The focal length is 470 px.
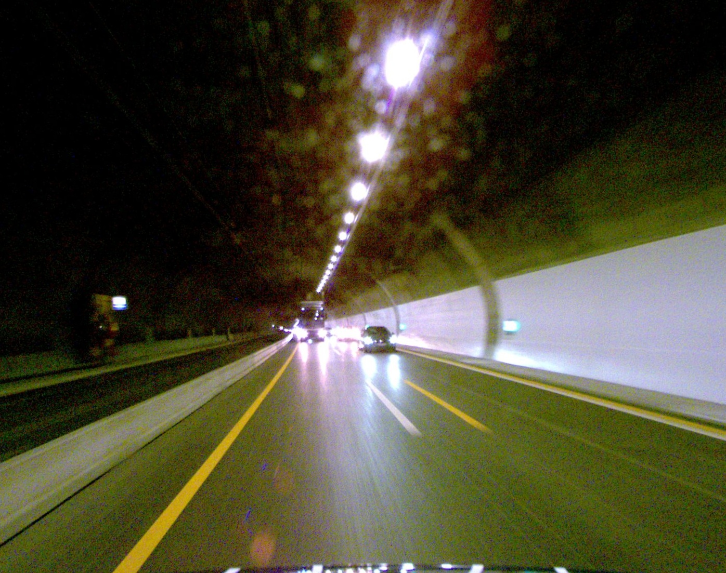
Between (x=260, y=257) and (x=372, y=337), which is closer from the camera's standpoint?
(x=372, y=337)

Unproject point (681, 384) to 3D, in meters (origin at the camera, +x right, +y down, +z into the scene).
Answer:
(5.87, 1.86, 9.30)

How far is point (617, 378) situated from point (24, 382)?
651 inches

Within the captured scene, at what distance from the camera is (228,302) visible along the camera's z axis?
5040cm

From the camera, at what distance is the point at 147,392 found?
11899 mm

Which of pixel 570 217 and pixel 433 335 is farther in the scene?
pixel 433 335

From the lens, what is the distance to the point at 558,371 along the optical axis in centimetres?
1363

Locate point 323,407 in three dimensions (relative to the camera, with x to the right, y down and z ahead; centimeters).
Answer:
(-83, 244, 929)

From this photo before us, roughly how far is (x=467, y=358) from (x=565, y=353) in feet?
23.9

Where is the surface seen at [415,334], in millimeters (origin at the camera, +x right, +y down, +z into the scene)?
(3448, 3339, 33015)

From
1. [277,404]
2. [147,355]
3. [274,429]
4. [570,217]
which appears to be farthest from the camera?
[147,355]

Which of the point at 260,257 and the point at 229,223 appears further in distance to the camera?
the point at 260,257

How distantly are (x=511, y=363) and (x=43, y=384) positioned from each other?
15354 mm

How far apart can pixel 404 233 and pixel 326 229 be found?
27.9 ft

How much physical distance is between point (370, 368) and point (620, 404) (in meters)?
9.64

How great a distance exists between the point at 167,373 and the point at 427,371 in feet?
31.3

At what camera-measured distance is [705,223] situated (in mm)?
8674

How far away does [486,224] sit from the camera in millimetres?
16045

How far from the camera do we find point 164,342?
1153 inches

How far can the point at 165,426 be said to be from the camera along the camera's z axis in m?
6.74

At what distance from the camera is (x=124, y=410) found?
31.0 ft

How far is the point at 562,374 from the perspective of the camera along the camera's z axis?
13.4 metres

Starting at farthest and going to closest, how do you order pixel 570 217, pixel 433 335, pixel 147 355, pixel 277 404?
pixel 433 335
pixel 147 355
pixel 570 217
pixel 277 404
